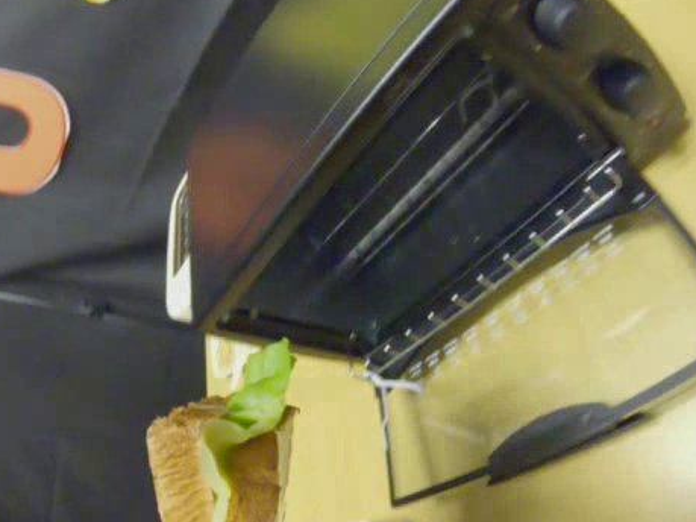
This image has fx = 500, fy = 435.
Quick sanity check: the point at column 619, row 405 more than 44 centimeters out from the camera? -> No.
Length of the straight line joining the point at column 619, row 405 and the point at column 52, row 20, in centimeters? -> 77.4 centimeters.
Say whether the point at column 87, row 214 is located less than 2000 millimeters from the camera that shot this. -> Yes.
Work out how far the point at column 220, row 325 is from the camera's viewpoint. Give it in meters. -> 0.295 meters.
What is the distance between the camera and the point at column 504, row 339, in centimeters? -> 34.9 centimeters.
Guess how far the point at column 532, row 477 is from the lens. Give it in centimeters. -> 28.1 centimeters.
